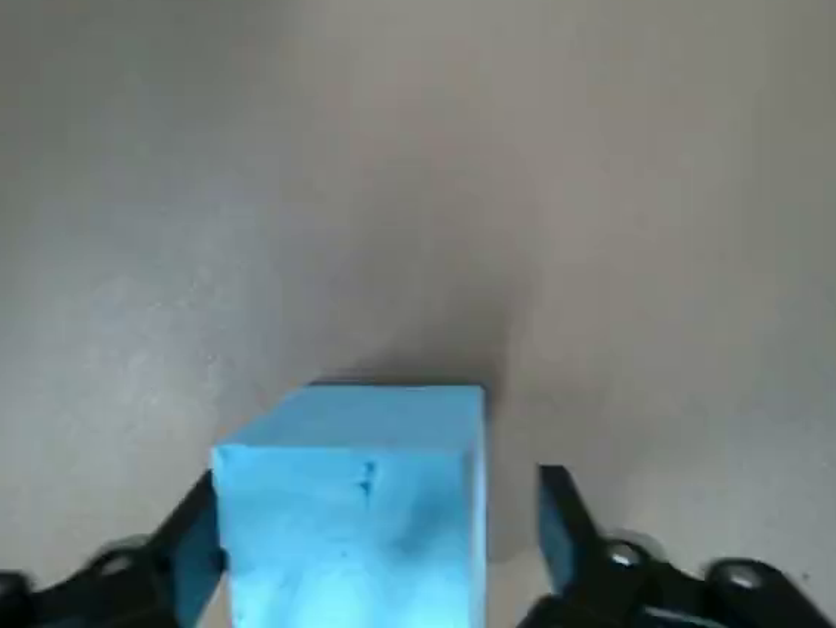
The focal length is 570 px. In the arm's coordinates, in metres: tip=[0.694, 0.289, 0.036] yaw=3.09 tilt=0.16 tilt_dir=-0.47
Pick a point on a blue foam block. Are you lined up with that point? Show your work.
Blue foam block: at (355, 510)
Going straight down, the gripper lands at: (391, 476)
Error right in the image ~ -0.001 m
Error up in the image ~ 0.005 m (measured parallel to the ground, though from here the point appears below the landing spot)
Image right, in the arm's axes = (cos(yaw), sin(yaw)) = (cos(3.09), sin(3.09)) = (-0.999, 0.052)
Image up, in the arm's axes = (-sin(yaw), cos(yaw)) = (-0.052, -0.999)
Move = error right * image right + error up * image up = -0.001 * (-0.999, 0.052) + 0.005 * (-0.052, -0.999) = (0.001, -0.005) m
New position = tip + move = (0.694, 0.289) + (0.001, -0.005) = (0.695, 0.284) m
Length of the move = sqrt(0.001**2 + (-0.005)**2) = 0.005 m
Lined up (within 0.02 m)? 0.005 < 0.02, so yes
